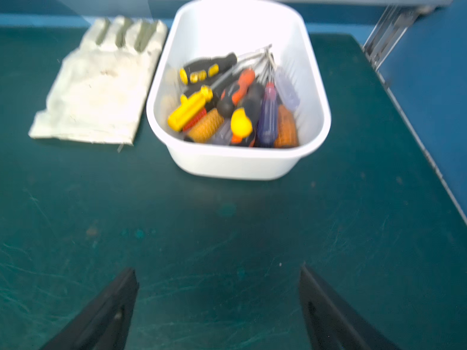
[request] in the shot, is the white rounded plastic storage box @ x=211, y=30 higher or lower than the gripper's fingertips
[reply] Higher.
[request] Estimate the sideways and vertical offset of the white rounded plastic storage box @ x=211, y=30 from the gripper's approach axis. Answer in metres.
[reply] Left: 0.007 metres, up: 0.133 metres.
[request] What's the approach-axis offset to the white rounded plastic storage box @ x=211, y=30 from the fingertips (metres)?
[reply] 0.293 metres.
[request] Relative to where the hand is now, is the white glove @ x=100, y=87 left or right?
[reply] Left.
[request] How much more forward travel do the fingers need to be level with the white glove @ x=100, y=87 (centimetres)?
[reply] 23.6 centimetres.
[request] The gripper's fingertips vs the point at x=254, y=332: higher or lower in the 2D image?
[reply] Higher.
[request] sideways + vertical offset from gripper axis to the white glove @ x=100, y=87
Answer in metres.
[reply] Left: 0.161 metres, up: 0.064 metres.
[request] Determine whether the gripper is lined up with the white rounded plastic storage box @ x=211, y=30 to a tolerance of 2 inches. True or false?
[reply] False.
